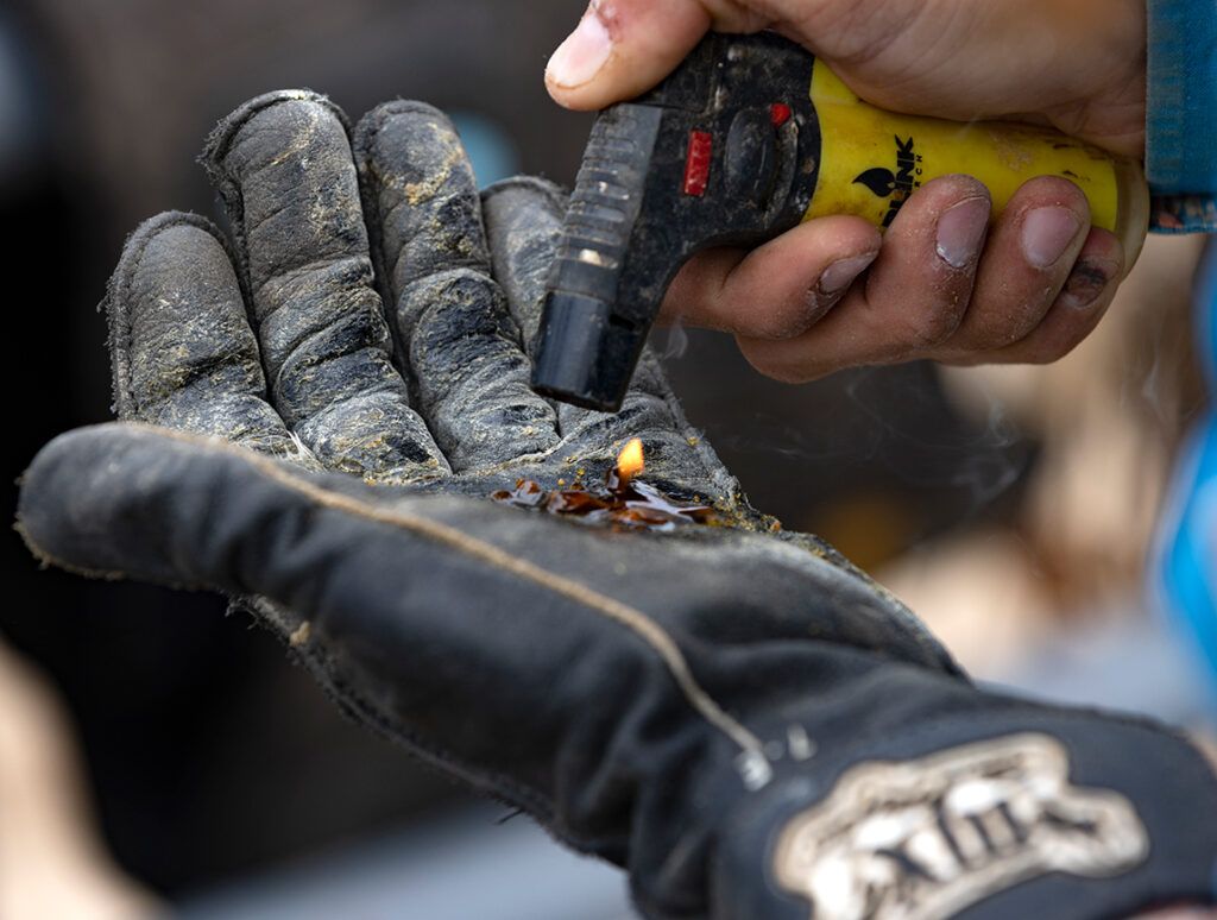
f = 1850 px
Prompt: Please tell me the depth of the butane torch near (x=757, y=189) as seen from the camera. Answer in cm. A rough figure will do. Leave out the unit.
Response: 40

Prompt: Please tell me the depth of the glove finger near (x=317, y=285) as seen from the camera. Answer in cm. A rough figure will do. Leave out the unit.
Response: 43

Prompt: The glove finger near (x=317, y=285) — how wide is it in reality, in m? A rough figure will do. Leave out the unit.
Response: 0.03

